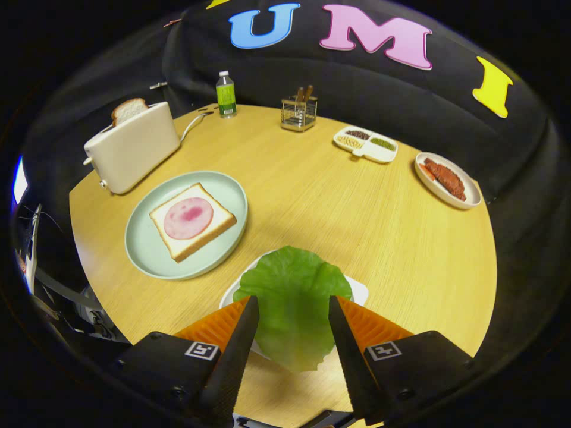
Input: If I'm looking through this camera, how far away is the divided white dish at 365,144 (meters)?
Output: Relative to the camera, the divided white dish at 365,144 sits at a depth of 0.405 meters.
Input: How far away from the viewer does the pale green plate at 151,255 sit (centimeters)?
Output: The pale green plate at 151,255 lies at roughly 21.5 centimeters from the camera.
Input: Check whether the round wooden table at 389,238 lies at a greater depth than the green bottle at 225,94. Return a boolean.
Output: False
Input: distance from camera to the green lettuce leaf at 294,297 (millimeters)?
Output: From where the picture was taken, the green lettuce leaf at 294,297 is about 163 millimeters away.
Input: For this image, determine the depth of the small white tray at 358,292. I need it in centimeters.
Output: From the viewpoint of this photo, the small white tray at 358,292 is 19.4 centimeters away.
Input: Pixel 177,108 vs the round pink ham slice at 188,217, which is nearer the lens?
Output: Of the two, pixel 177,108 and the round pink ham slice at 188,217, the one nearest the camera is the round pink ham slice at 188,217.
